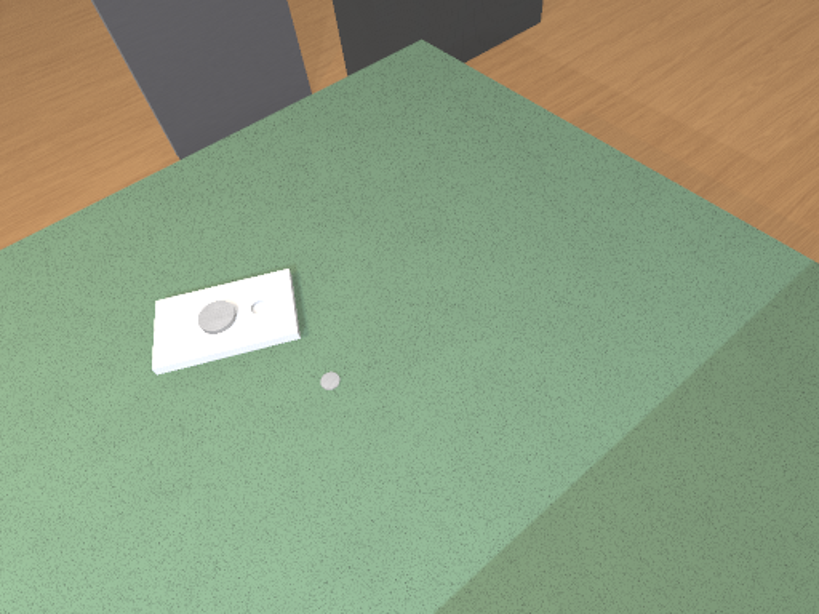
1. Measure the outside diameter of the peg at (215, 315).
4.8cm
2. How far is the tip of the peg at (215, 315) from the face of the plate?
0.7cm
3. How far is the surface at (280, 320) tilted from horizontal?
0°
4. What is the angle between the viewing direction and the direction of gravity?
36°
